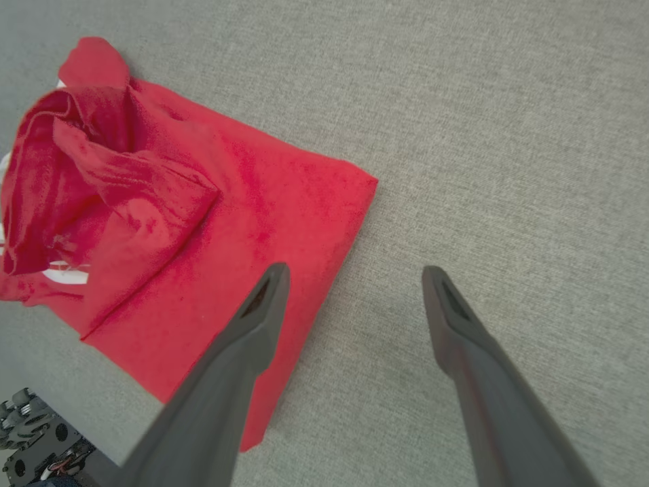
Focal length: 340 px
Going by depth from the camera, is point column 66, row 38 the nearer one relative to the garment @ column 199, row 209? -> No
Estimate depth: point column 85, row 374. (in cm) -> Approximately 22.9 centimeters
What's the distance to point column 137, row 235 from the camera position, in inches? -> Approximately 6.6 inches
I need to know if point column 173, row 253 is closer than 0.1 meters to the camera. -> No
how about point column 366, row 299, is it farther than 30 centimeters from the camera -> No
